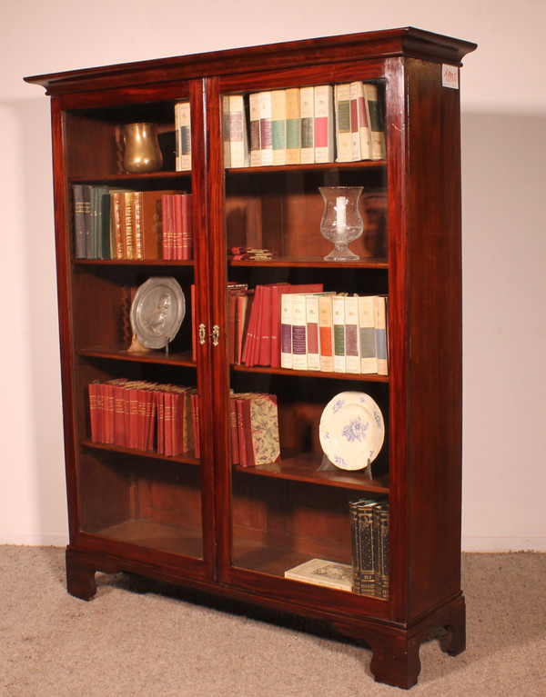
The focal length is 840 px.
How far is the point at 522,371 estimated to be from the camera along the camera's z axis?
11.2 ft

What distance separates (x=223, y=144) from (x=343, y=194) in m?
0.43

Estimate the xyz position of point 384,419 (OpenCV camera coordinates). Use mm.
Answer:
(336, 214, 2547)

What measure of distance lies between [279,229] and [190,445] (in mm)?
828

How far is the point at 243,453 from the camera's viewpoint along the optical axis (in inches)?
112

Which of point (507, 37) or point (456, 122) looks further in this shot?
point (507, 37)

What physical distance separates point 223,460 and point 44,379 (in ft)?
4.35

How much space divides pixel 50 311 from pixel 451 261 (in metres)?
1.94

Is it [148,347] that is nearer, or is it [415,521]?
[415,521]

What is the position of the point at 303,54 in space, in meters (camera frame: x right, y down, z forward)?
(0.09, -0.87, 2.49)

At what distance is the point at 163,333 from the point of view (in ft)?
10.0

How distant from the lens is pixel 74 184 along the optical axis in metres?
3.12

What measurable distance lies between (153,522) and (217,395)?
690 mm

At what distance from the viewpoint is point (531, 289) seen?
3.37 m

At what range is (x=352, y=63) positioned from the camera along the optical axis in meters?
2.42

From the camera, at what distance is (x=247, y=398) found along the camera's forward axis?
283cm

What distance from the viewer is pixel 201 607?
3.10 meters

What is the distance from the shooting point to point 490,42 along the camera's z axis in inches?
129

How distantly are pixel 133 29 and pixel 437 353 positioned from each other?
2006 mm

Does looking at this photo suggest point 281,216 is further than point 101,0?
No

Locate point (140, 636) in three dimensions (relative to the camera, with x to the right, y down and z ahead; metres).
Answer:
(-0.45, 0.99, 2.88)
